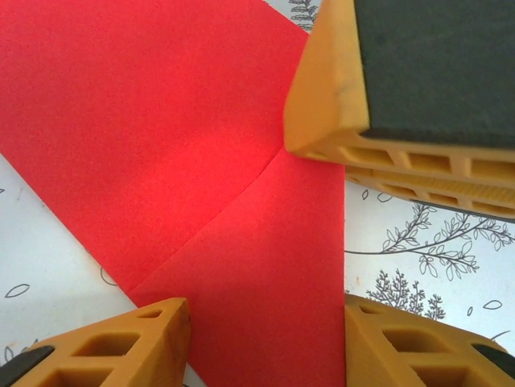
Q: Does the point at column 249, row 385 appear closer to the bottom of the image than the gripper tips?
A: yes
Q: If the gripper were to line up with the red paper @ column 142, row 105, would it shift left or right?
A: left
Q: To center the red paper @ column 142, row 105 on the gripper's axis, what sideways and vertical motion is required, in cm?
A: left 4.0, up 5.3
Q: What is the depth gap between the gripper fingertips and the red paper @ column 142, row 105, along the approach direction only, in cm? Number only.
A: 3.8
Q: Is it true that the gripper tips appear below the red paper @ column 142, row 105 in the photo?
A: yes
